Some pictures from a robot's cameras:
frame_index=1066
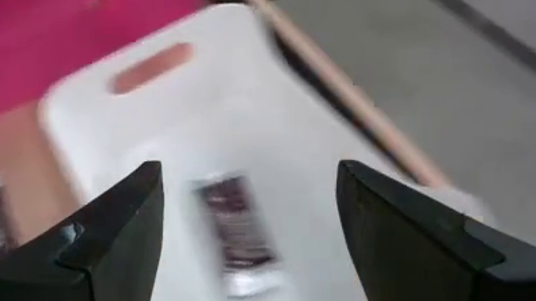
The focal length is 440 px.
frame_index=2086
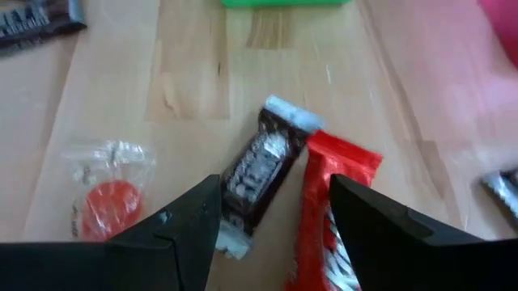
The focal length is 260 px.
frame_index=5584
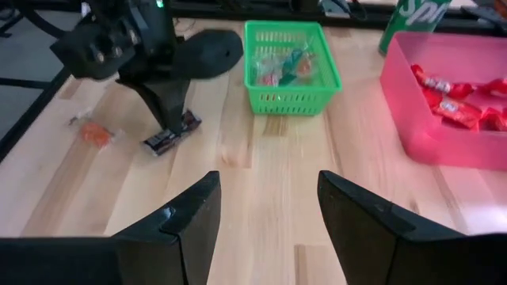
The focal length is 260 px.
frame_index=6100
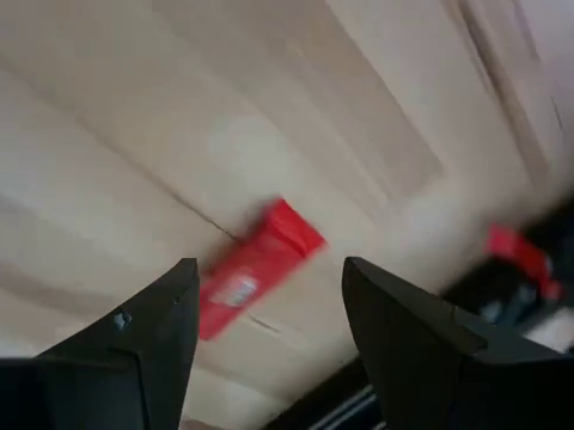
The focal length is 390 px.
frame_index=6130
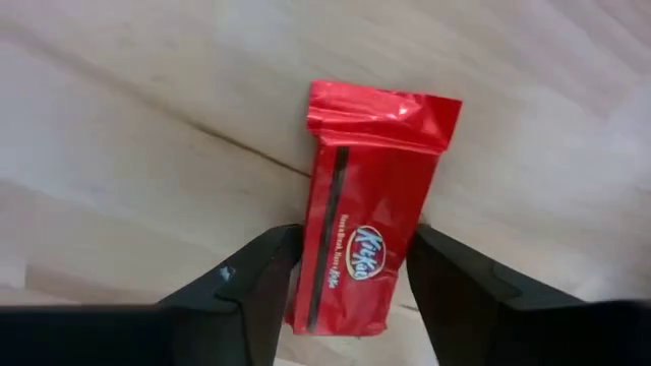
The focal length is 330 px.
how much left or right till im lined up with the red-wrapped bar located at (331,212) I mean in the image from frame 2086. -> Probably 0.7 inches to the right.
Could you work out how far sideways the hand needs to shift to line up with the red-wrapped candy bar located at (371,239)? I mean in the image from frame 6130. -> Something like 0.1 inches to the right.
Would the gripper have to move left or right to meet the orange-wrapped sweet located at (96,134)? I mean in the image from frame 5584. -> It's left for the orange-wrapped sweet located at (96,134).
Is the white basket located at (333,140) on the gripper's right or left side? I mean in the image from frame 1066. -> I'd say right.
